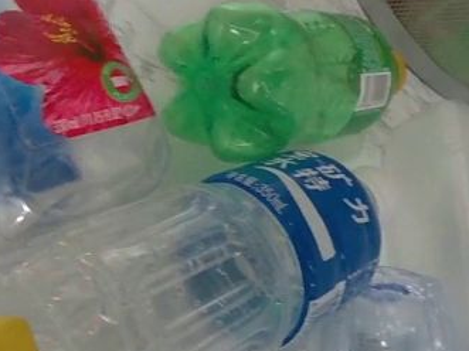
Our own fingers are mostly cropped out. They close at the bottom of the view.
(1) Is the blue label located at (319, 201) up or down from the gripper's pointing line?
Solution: In gripper coordinates, the vertical direction toward the blue label located at (319, 201) is down.
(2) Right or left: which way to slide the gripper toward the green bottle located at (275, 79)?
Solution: To center on the green bottle located at (275, 79), the arm must translate left.
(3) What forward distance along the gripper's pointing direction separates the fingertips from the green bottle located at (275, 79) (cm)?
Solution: Depth-wise, along the approach, the green bottle located at (275, 79) lies in front of the fingers by 12.2 centimeters.
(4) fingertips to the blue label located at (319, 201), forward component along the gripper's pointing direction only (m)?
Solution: For the fingertips to be even with the blue label located at (319, 201), the arm must advance 0.088 meters.
